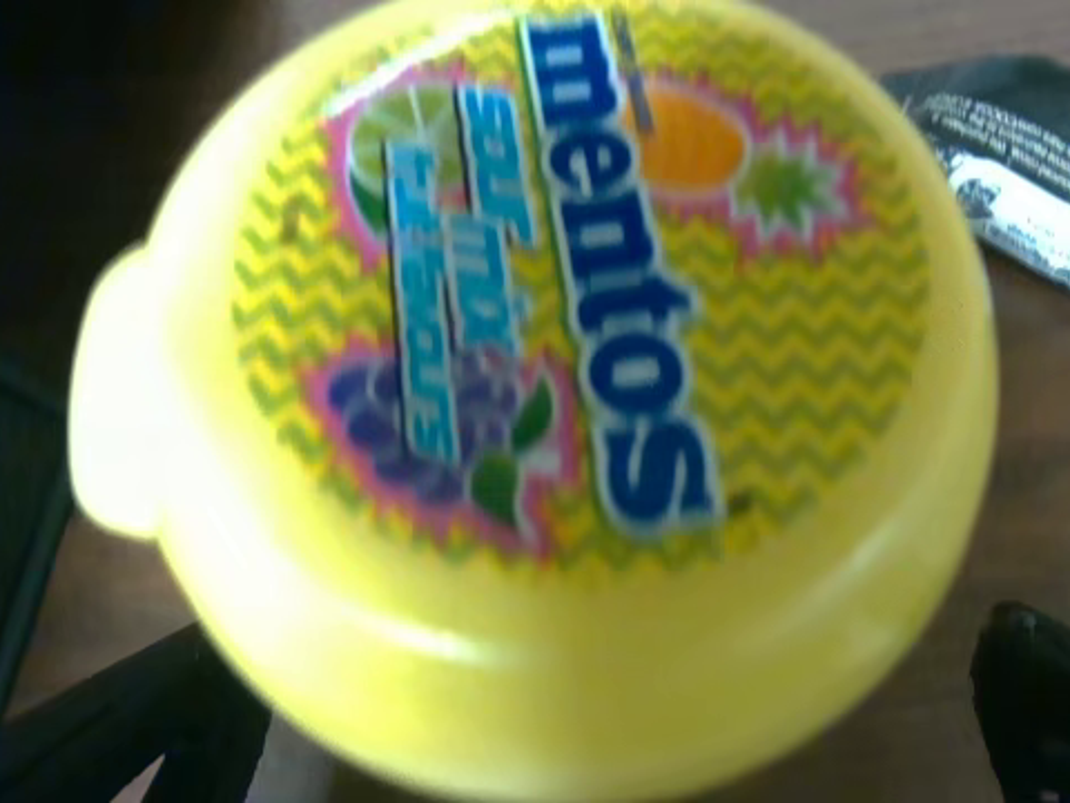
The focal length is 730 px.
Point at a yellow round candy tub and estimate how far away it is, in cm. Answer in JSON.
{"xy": [533, 387], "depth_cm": 3.6}
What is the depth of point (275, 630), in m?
0.04
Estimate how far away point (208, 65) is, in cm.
17.1
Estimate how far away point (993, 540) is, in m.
0.13
